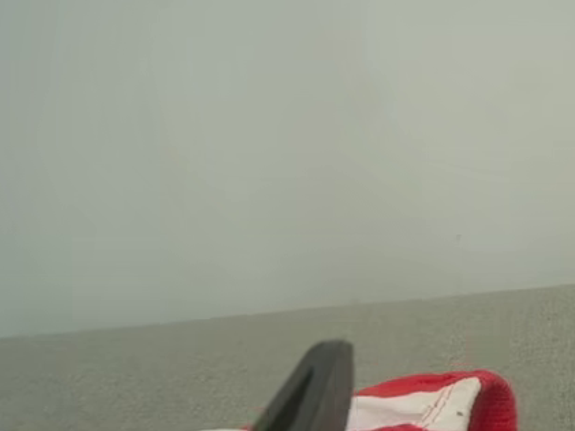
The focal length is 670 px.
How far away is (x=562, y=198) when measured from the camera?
54.2cm

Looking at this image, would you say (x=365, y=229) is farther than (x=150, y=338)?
Yes

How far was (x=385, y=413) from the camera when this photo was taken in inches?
8.88

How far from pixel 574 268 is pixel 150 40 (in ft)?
1.350

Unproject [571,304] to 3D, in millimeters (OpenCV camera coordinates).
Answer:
(169, 53, 383)

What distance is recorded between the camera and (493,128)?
1.800ft

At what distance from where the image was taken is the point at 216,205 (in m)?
0.672

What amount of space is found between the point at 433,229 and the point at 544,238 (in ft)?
0.328

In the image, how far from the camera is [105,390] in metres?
0.439

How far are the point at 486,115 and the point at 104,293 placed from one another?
16.87 inches

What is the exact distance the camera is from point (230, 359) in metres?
0.436

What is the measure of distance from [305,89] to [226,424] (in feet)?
1.076

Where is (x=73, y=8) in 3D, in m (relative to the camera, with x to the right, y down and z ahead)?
(-0.170, -0.171, 0.662)

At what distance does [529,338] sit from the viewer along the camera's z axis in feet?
1.161

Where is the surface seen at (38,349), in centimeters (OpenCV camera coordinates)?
(-17.1, 9.8, 54.8)

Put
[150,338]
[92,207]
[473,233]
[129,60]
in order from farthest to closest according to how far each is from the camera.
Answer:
[92,207], [129,60], [473,233], [150,338]

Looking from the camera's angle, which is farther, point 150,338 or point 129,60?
point 129,60

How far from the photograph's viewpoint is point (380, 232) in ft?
2.029

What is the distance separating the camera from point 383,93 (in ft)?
1.891

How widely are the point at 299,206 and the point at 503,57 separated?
0.227 metres

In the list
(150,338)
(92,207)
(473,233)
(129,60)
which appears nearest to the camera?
(150,338)

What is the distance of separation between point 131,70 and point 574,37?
14.89 inches
